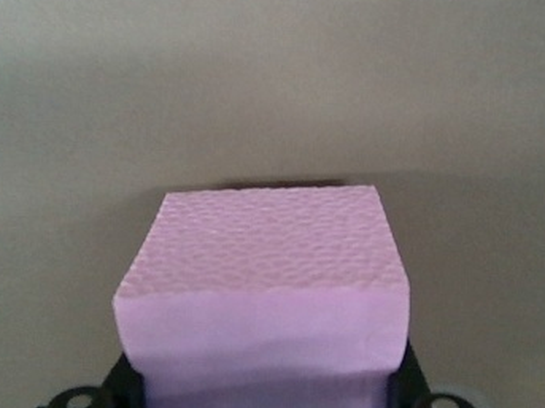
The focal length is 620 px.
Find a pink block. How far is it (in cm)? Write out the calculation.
Location: (261, 299)
Edges: (125, 351), (405, 345)
Size in the image = √((405 − 125)² + (351 − 345)²) = 280 px
True size ≈ 5.6 cm
Depth = focal length × true size / size in the image = 620 × 5.6 / 280 = 12.4 cm
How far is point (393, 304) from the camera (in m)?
0.122
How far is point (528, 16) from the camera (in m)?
0.181
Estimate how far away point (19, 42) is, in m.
0.177
